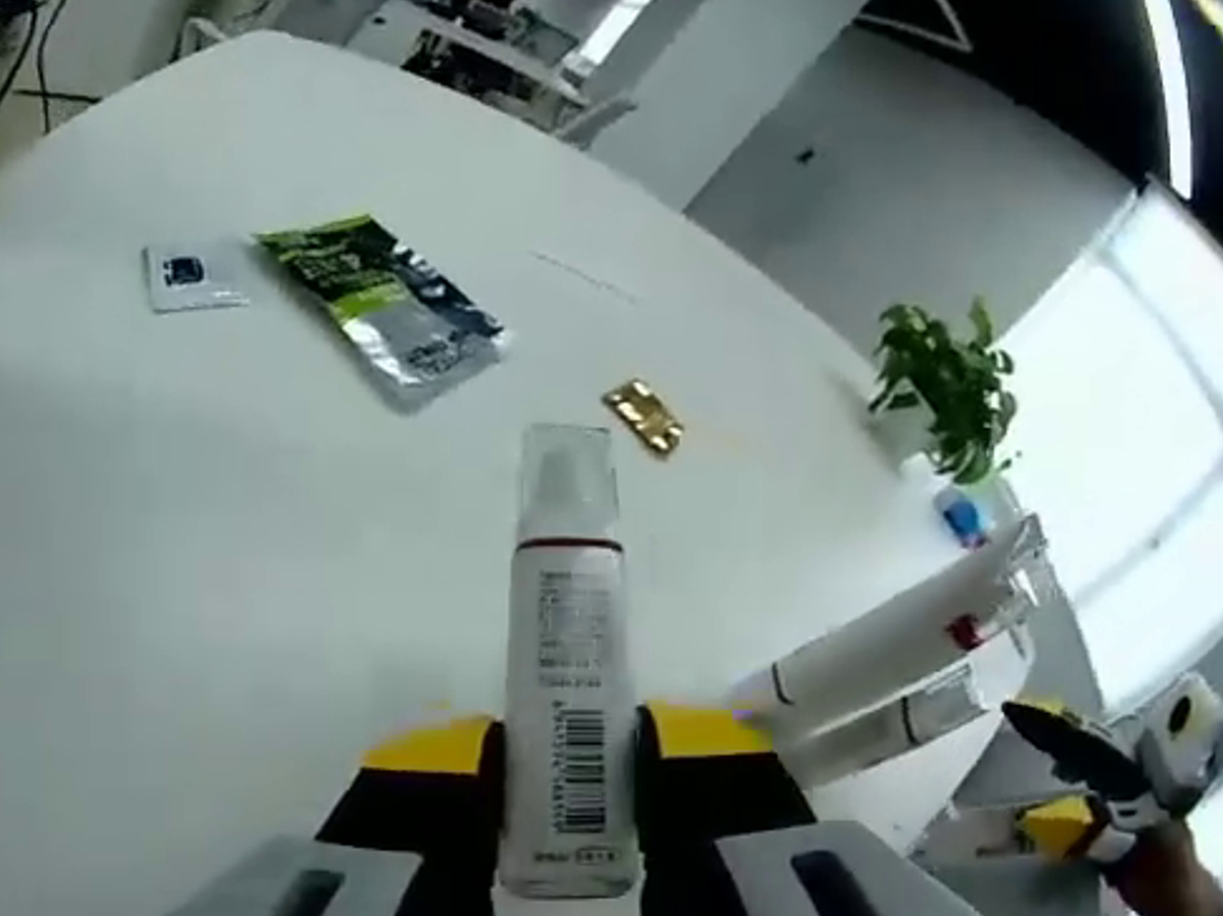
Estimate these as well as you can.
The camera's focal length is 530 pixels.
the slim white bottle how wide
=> About 1.0 inches
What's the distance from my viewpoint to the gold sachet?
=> About 15.6 inches
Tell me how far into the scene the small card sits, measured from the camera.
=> About 9.4 inches
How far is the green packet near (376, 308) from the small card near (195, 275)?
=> About 4.4 inches
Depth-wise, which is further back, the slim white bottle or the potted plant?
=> The potted plant
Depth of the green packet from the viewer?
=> About 11.7 inches
